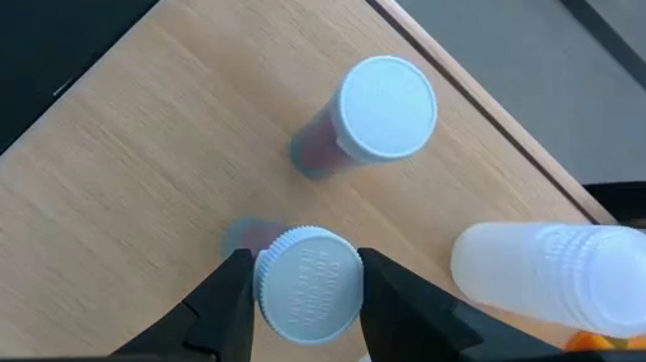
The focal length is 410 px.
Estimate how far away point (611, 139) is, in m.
1.270
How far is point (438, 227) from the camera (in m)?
0.170
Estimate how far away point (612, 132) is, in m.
1.273
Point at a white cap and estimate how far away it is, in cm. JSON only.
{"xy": [308, 279], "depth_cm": 9.2}
